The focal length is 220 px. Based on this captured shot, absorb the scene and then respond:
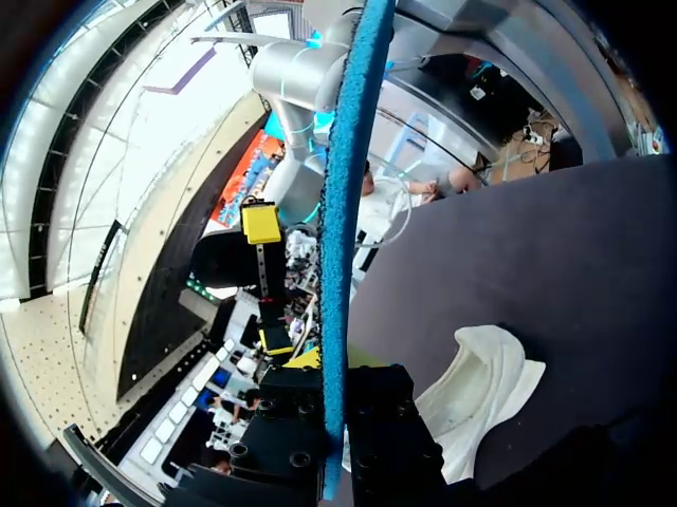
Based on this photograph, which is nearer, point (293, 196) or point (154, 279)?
point (293, 196)

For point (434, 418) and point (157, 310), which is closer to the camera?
point (434, 418)

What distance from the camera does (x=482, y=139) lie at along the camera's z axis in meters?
1.363

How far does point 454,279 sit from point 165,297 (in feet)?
22.628

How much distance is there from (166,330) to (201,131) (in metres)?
5.677

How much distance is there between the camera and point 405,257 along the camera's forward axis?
718mm

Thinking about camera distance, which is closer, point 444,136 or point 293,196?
point 293,196

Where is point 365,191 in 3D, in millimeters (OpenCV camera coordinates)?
(185, -433, 1398)

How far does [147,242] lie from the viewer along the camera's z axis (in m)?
4.083

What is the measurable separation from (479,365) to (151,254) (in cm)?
625.6

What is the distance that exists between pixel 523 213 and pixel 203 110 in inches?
230.20

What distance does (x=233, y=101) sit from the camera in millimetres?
4183

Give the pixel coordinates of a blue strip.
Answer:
[341,210]

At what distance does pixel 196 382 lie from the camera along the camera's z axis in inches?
183.91

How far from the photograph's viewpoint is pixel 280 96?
0.321 m

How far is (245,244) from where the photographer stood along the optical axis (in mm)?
230

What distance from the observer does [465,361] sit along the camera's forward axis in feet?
0.663

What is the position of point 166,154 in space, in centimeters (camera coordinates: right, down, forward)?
(-392.4, -239.7, 363.0)
